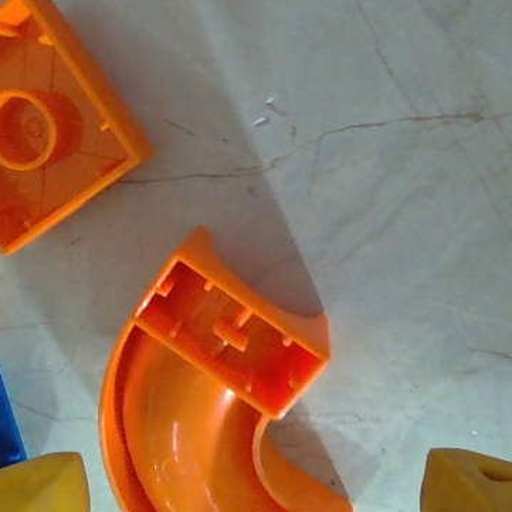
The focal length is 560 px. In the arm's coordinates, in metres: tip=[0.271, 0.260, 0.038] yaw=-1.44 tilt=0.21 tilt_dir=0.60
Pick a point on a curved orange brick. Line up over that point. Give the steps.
Curved orange brick: pixel (210, 455)
Where the gripper would land: (259, 437)
Gap right in the image ~ -0.010 m
Gap up in the image ~ -0.006 m
Image right, in the arm's axes = (cos(yaw), sin(yaw)) = (cos(-1.44), sin(-1.44)) = (0.130, -0.991)
Image up, in the arm's axes = (-sin(yaw), cos(yaw)) = (0.991, 0.130)
Move = gap right * image right + gap up * image up = -0.010 * (0.130, -0.991) + (-0.006) * (0.991, 0.130) = (-0.007, 0.009) m
Goal = tip + move = (0.271, 0.260) + (-0.007, 0.009) = (0.264, 0.269) m
Distance to move = sqrt((-0.007)**2 + 0.009**2) = 0.011 m
Lined up already (within 0.02 m)? 0.011 < 0.02, so yes
